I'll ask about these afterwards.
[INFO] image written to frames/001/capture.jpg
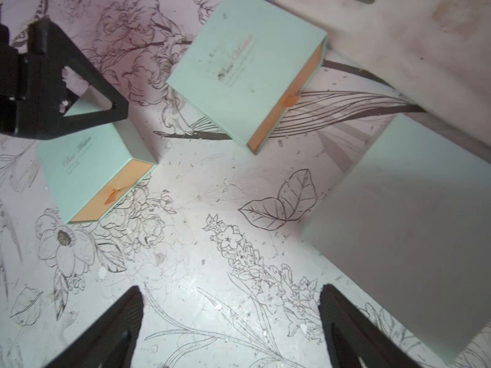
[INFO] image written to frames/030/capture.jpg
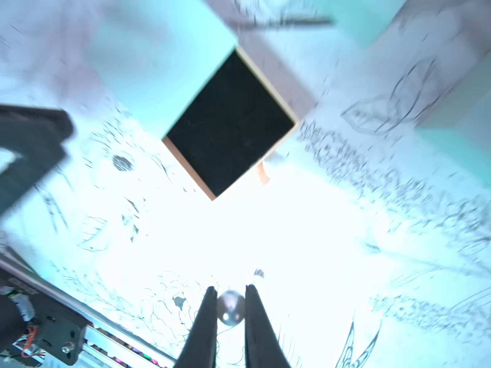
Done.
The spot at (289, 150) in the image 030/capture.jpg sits 7.1 in from the camera.
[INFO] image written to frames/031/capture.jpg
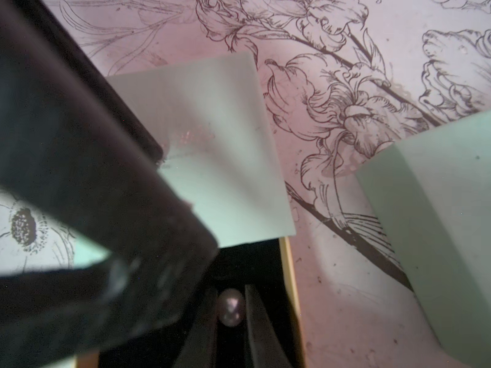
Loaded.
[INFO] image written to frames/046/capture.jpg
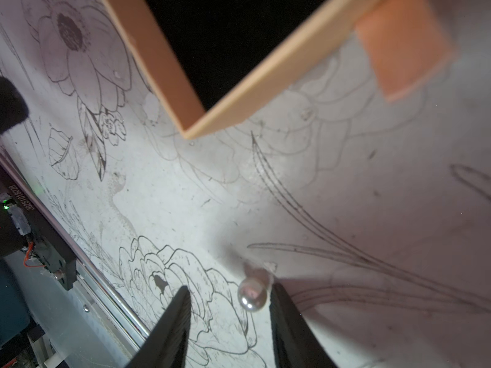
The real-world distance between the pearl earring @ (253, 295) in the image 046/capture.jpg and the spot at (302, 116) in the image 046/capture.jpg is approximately 3.0 in.
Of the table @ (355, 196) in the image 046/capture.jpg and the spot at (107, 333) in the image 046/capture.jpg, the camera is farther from the spot at (107, 333) in the image 046/capture.jpg.
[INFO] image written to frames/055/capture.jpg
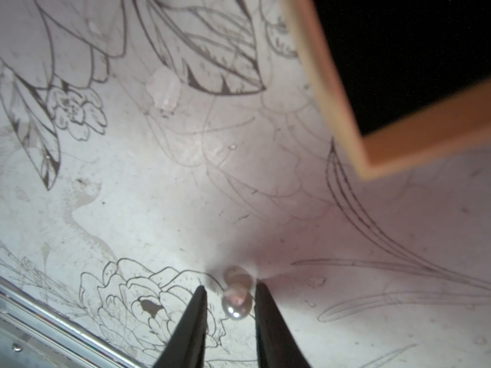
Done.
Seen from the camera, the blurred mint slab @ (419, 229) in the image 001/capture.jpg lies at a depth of 4.8 in.
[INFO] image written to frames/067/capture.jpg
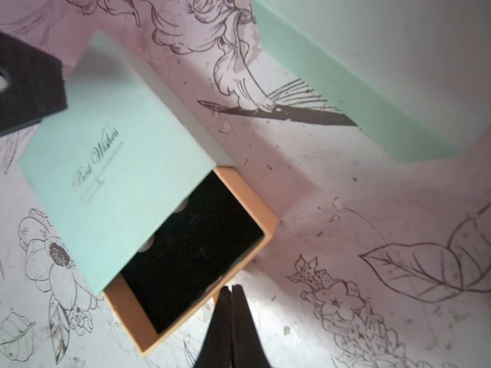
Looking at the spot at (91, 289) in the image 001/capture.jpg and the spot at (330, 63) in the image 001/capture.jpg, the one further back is the spot at (91, 289) in the image 001/capture.jpg.
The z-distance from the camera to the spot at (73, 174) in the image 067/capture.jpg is 4.1 in.
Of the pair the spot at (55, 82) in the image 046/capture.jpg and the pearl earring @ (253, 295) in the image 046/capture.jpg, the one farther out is the spot at (55, 82) in the image 046/capture.jpg.
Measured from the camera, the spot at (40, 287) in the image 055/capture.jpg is 5.3 in away.
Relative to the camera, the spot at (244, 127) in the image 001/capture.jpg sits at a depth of 5.9 in.
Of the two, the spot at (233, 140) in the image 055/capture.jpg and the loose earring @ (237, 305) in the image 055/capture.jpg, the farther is the loose earring @ (237, 305) in the image 055/capture.jpg.
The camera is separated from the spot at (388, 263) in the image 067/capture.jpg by 4.1 in.
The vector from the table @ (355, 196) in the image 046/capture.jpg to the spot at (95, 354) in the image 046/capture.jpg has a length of 16.8 in.
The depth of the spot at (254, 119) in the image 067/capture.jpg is 4.6 in.
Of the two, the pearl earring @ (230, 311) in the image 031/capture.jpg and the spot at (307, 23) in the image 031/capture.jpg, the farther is the spot at (307, 23) in the image 031/capture.jpg.
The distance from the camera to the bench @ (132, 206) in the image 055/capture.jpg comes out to 3.5 in.
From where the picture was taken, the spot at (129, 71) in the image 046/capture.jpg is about 3.7 in away.
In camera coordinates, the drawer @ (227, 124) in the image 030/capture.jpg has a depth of 6.5 in.
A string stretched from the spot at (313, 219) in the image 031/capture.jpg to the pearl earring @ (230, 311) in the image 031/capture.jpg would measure 2.6 in.
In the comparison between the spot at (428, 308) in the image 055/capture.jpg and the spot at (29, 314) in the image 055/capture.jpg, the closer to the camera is the spot at (428, 308) in the image 055/capture.jpg.
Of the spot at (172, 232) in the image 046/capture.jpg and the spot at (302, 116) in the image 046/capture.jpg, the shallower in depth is the spot at (302, 116) in the image 046/capture.jpg.
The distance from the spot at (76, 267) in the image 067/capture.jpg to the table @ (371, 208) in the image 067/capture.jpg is 8.0 in.
